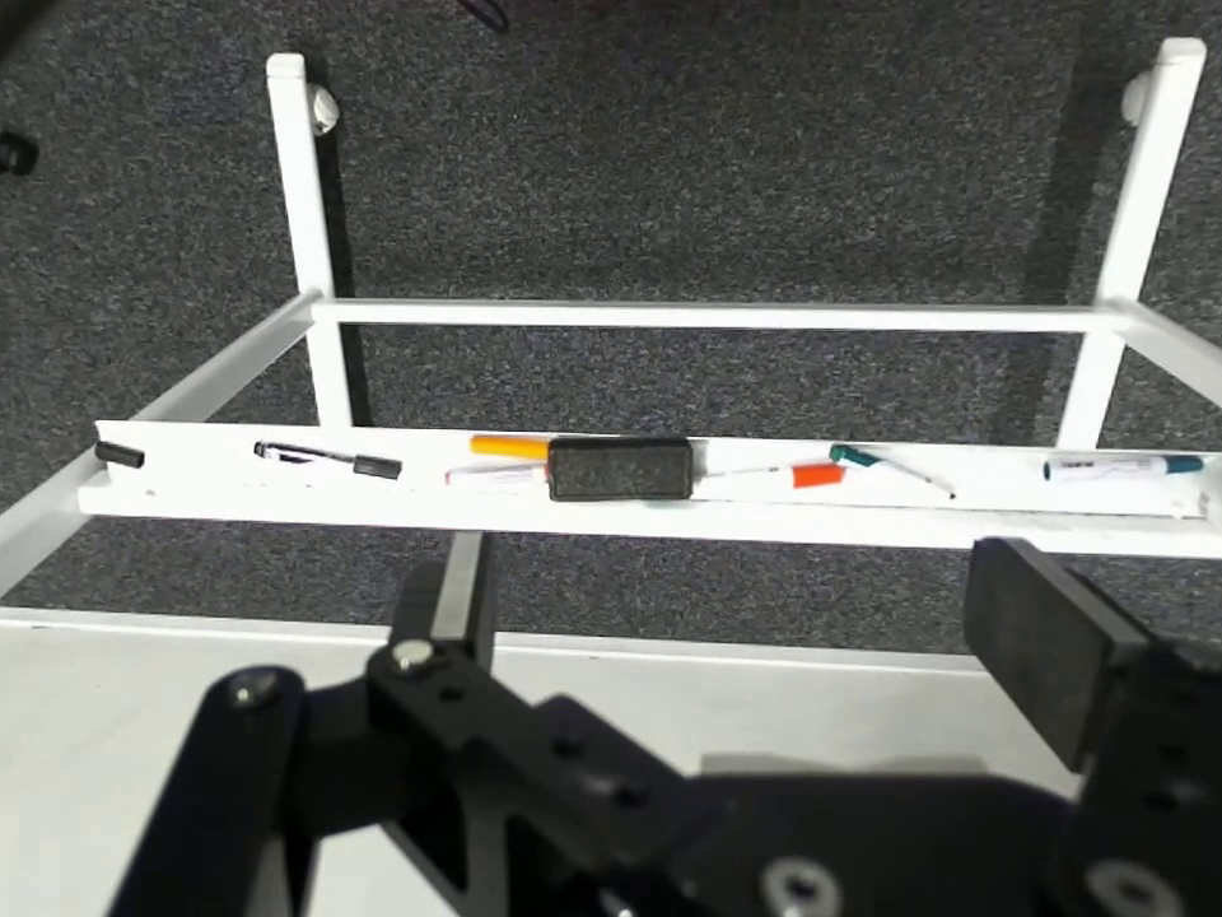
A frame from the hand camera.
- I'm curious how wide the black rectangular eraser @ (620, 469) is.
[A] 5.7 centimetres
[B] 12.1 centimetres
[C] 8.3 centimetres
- A
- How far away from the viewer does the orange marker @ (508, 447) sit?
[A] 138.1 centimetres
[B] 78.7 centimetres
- B
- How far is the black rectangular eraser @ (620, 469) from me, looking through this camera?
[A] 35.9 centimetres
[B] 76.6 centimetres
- B
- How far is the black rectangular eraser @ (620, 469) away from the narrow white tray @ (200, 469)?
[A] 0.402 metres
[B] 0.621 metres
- A
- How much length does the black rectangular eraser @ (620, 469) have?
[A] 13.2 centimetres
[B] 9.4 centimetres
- A
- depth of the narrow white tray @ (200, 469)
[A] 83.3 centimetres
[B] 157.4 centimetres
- A
